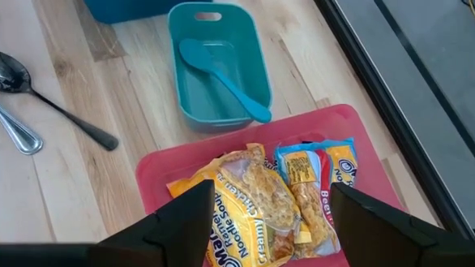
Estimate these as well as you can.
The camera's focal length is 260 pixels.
Q1. Would turning the camera right swing it away from or toward the utensil at (10, 77)?
A1. away from

Q2. If something were placed exactly halfway between the utensil at (10, 77) and the teal spoon at (195, 53), would it appear to the left of the utensil at (10, 77)?
A2. no

